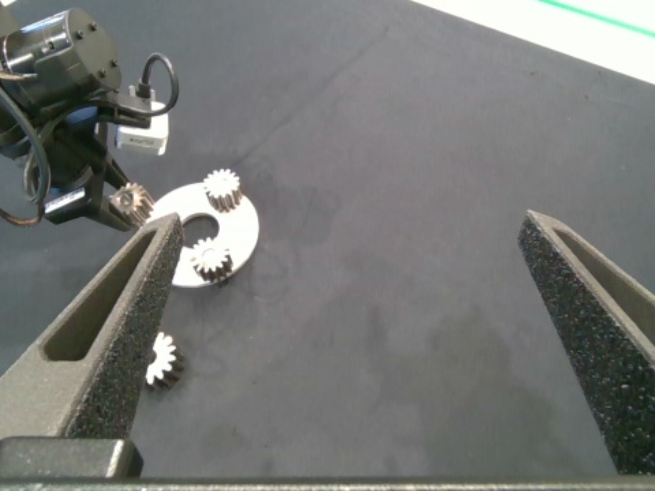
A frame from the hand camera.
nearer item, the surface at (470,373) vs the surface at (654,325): The surface at (654,325).
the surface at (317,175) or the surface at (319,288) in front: The surface at (319,288).
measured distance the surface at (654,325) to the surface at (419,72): 62 centimeters.
